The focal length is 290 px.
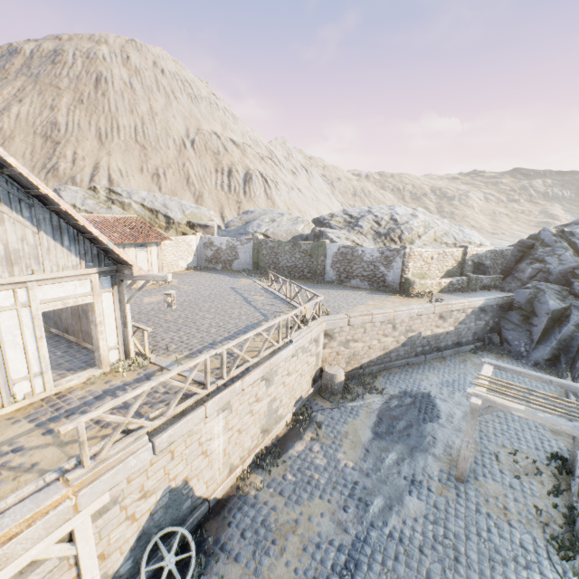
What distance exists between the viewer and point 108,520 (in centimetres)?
547

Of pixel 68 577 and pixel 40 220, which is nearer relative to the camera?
pixel 68 577

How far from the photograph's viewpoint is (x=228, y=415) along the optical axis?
826cm

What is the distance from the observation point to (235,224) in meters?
31.0

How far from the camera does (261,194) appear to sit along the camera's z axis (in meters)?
53.0

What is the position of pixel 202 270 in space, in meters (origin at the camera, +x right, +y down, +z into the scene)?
(-7.77, -1.65, 25.77)

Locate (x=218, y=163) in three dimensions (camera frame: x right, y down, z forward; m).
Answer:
(-13.91, -24.73, 56.72)

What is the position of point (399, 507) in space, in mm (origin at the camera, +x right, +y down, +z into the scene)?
(3126, 6214, 8234)

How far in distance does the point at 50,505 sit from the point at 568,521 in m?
12.2

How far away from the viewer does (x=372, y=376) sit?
14.9 m

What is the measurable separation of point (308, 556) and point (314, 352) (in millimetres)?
7197

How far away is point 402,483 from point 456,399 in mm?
6289

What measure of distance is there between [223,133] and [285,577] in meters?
77.6

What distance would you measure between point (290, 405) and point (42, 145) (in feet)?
193

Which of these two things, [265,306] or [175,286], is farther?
[175,286]

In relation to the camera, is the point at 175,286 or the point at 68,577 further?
the point at 175,286

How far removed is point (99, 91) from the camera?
56281 millimetres

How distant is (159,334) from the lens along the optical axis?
1152 cm

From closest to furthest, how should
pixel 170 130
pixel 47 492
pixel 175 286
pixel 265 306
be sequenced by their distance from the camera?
pixel 47 492
pixel 265 306
pixel 175 286
pixel 170 130

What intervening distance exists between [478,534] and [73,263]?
1264cm

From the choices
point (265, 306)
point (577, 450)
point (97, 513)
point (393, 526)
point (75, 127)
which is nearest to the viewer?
point (97, 513)

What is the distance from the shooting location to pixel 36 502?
4.52 metres

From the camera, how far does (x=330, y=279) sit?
22328mm
